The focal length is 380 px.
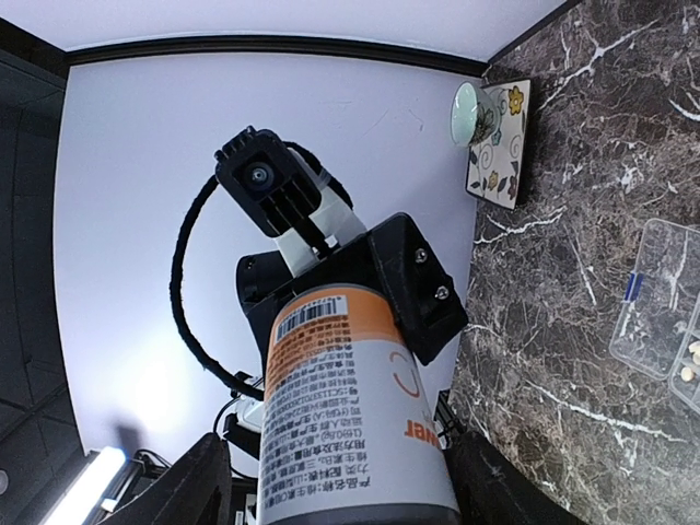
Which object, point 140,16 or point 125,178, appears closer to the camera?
point 140,16

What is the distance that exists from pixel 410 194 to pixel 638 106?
1.626 feet

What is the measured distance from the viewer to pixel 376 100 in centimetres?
71.6

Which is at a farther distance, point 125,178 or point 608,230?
point 125,178

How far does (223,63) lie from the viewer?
0.678 m

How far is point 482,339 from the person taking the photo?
0.633 metres

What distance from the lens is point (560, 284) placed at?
41.9cm

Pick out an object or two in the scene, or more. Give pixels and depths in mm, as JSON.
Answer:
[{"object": "flowered coaster", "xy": [497, 142], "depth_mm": 580}]

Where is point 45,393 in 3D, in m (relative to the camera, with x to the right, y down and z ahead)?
(-2.517, 1.112, 2.392)

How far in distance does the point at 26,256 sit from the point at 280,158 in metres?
3.057

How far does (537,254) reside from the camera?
47.7cm

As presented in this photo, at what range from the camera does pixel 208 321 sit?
75.9 centimetres

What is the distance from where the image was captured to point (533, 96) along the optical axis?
1.569 feet

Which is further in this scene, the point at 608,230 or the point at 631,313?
the point at 608,230

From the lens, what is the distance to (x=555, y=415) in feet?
1.288

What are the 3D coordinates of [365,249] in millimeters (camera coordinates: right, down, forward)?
(13, -7, 189)

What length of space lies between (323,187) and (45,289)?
3.263 metres

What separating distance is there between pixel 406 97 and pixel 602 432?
0.682 m
